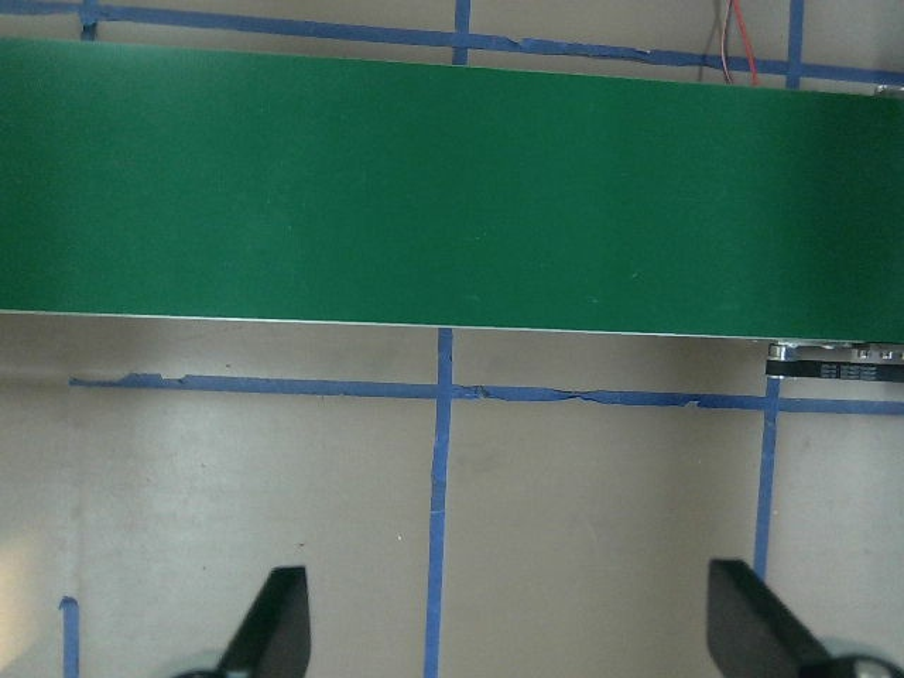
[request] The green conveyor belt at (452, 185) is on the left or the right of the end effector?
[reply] left
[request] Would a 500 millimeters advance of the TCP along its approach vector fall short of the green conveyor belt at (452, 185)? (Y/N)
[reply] N
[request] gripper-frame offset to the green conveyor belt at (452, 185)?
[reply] left: 14 millimeters, up: 121 millimeters, forward: 235 millimeters
